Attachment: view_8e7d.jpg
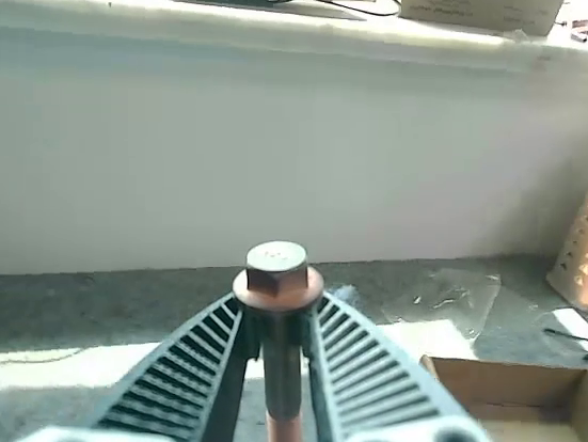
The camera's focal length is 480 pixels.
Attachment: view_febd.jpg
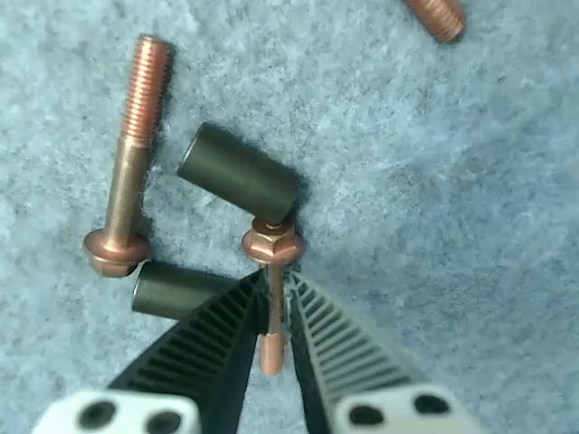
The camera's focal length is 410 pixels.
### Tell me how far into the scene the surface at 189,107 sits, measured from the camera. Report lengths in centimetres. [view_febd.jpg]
12.2 cm

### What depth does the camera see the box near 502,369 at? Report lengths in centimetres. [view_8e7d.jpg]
39.7 cm

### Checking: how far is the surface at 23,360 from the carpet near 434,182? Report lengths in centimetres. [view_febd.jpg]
18.2 cm

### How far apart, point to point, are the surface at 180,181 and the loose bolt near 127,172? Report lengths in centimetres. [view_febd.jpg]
1.7 cm

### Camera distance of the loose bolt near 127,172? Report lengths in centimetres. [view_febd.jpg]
12.2 cm

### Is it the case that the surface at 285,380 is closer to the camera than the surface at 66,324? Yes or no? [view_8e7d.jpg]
yes

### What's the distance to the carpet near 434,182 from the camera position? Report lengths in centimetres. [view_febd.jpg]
13.3 cm

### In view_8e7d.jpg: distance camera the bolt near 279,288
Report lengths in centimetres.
11.0 cm

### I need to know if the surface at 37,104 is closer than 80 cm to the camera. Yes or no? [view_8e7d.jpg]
yes

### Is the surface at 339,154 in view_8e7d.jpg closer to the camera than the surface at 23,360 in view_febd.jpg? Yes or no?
no

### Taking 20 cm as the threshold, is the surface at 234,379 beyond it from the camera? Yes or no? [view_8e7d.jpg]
no

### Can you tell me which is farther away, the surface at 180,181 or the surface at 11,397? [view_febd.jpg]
the surface at 11,397

